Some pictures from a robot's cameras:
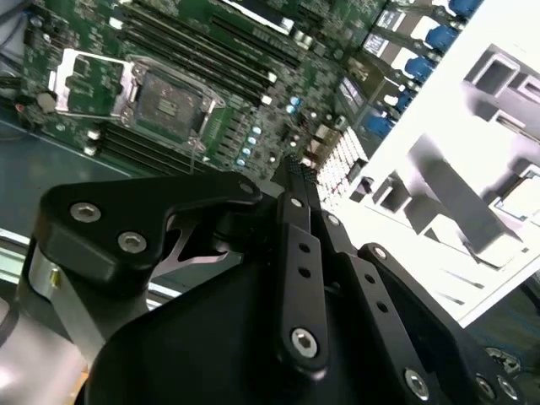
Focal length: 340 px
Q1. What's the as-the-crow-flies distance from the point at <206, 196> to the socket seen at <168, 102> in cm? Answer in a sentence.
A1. The socket seen at <168, 102> lies at a distance from the point at <206, 196> of about 27.2 centimetres.

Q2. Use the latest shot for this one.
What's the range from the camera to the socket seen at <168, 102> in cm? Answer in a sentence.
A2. The estimated depth of the socket seen at <168, 102> from the camera is 34.0 centimetres.

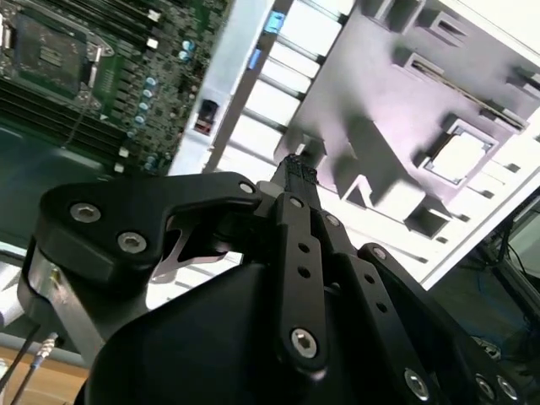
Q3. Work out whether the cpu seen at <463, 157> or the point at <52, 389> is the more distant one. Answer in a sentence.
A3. Between the cpu seen at <463, 157> and the point at <52, 389>, the more distant from the lens is the point at <52, 389>.

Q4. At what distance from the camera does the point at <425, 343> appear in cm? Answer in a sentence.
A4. The range from the camera to the point at <425, 343> is 9.3 centimetres.

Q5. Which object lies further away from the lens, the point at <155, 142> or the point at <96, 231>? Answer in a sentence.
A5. Given the point at <155, 142> and the point at <96, 231>, the farther one from the lens is the point at <155, 142>.

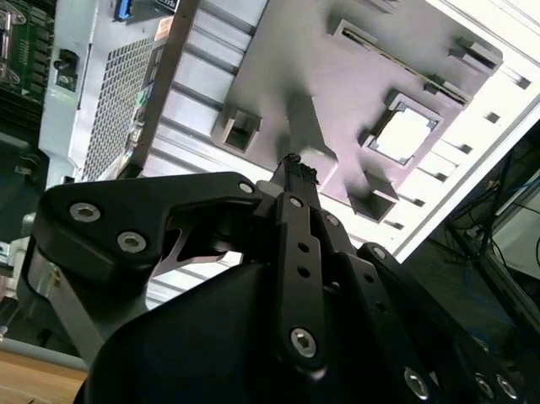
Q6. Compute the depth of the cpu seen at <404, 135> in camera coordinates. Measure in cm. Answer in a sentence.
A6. By my estimate, the cpu seen at <404, 135> is 33.6 centimetres from the camera.

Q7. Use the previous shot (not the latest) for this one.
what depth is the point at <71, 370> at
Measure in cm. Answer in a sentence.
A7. Relative to the camera, the point at <71, 370> sits at a depth of 79.5 centimetres.

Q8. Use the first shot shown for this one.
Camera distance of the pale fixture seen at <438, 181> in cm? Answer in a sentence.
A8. The distance between the lens and the pale fixture seen at <438, 181> is 37.2 centimetres.

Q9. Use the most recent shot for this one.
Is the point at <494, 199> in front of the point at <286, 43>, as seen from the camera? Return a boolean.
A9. False

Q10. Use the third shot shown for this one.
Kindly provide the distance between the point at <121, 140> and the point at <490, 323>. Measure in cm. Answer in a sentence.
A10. The 3D distance between the point at <121, 140> and the point at <490, 323> comes to 211.3 centimetres.

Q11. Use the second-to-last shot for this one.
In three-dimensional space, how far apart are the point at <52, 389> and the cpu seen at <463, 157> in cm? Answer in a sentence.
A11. As the crow flies, the point at <52, 389> to the cpu seen at <463, 157> is 101.2 centimetres.

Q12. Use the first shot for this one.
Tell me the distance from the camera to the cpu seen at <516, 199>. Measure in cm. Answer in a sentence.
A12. Relative to the camera, the cpu seen at <516, 199> sits at a depth of 38.5 centimetres.

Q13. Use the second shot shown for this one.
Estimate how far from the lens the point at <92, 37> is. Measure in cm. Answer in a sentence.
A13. Seen from the camera, the point at <92, 37> lies at a depth of 29.7 centimetres.

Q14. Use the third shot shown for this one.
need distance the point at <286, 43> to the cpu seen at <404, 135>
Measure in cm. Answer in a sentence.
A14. The estimated distance from the cpu seen at <404, 135> to the point at <286, 43> is 14.7 centimetres.

